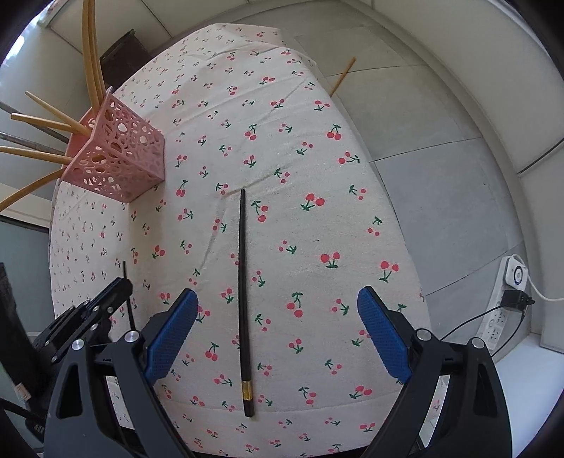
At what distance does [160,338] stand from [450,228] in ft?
1.647

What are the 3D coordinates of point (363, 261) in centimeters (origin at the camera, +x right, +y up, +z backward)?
(6.1, -2.0, -14.6)

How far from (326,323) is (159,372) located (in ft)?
0.383

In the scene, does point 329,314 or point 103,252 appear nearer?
point 329,314

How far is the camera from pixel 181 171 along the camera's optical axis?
20.3 cm

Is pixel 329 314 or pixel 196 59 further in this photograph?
pixel 196 59

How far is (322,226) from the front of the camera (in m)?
0.159

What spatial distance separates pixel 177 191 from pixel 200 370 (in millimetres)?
175

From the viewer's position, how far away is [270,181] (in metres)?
0.175

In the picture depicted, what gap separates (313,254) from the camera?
15.7 cm

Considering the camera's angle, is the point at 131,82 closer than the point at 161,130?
No

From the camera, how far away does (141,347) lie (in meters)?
0.064

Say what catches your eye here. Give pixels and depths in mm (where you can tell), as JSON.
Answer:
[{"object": "holder", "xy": [116, 158], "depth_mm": 144}, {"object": "plug", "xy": [508, 296]}, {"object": "grey tiled floor", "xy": [440, 175], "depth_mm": 373}]

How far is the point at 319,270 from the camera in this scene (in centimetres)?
15.3

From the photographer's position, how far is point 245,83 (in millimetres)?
206

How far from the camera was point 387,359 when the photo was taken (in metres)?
0.073

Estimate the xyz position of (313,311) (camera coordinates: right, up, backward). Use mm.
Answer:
(26, -57, -149)

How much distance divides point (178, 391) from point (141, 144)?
25.9 centimetres
